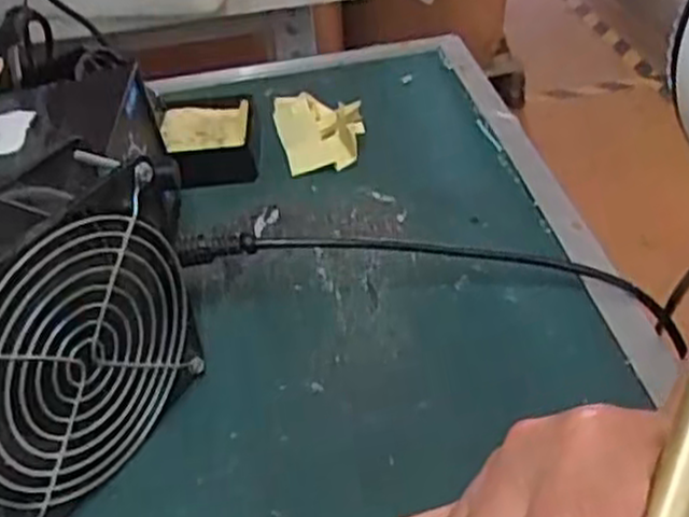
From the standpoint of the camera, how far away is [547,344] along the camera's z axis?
0.39 metres

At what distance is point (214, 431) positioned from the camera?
0.36 meters

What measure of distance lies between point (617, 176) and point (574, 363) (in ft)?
5.93

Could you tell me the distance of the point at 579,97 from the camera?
2.29 m

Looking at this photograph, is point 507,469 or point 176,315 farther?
point 176,315

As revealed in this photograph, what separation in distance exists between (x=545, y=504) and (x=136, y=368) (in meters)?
0.19

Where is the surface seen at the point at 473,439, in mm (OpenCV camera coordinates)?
(53, 75, 351)

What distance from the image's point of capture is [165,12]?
2.389 ft

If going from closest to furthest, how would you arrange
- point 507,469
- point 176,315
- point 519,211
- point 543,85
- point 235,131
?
1. point 507,469
2. point 176,315
3. point 519,211
4. point 235,131
5. point 543,85

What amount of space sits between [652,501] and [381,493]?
0.487ft

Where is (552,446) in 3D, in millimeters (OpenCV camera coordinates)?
(53, 48, 215)

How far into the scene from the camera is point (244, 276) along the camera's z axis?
17.41 inches

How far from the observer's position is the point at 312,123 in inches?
21.60

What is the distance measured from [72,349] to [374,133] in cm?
28.0

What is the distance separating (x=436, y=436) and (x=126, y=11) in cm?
53.4

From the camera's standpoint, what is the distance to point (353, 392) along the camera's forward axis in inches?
14.88

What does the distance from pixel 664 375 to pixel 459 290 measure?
106 millimetres

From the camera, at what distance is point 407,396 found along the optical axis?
372 mm

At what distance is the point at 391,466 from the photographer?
34.2 cm

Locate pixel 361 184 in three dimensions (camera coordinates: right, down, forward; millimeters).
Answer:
(10, -44, 500)

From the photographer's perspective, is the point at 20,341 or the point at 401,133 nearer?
the point at 20,341

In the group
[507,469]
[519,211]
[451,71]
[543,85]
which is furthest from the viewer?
[543,85]

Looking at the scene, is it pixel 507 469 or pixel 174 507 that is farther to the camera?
pixel 174 507
